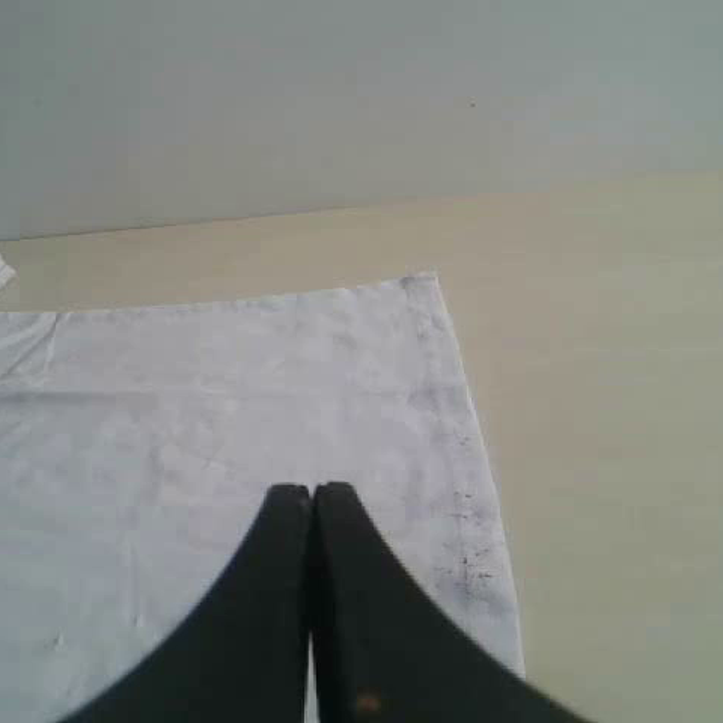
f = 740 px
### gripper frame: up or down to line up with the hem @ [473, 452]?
down

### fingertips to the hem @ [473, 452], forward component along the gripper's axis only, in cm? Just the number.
23.9

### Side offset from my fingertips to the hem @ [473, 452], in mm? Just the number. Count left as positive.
-88

